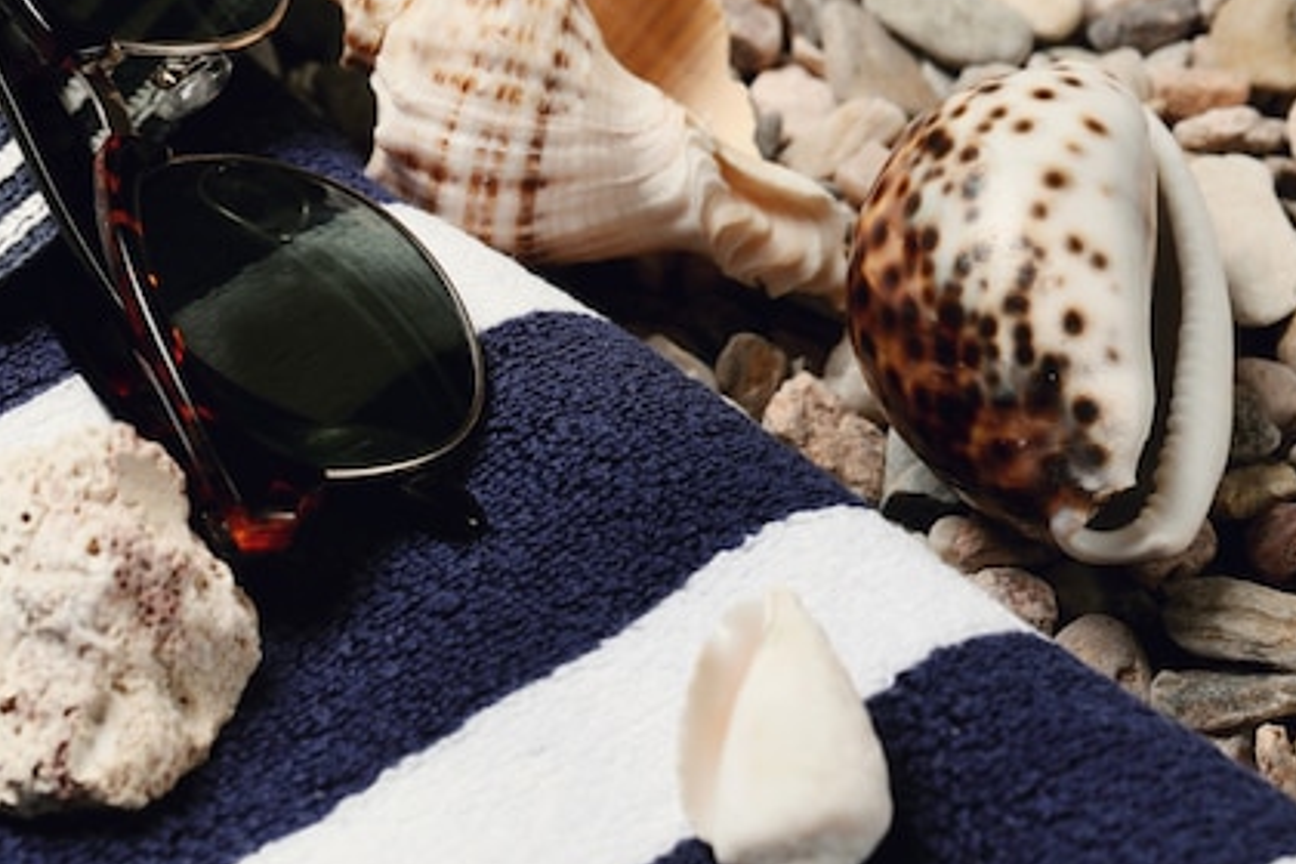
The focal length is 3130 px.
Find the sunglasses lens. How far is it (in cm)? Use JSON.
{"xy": [307, 313], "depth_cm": 46.9}
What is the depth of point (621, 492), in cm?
45.6
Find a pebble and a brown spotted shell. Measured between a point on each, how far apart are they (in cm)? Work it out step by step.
Pebble: pixel (1263, 627), depth ≈ 48.4 cm
Brown spotted shell: pixel (1047, 313), depth ≈ 46.5 cm
Offset in the image plane ≈ 6.1 cm
Depth offset = 48.4 - 46.5 = 1.9 cm
Distance = √(offset in the image plane² + depth offset²) = √(6.1² + 1.9²) = 6.4 cm
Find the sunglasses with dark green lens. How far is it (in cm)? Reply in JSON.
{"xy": [162, 229], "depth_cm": 47.0}
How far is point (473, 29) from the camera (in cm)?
50.7
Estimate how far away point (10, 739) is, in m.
0.418
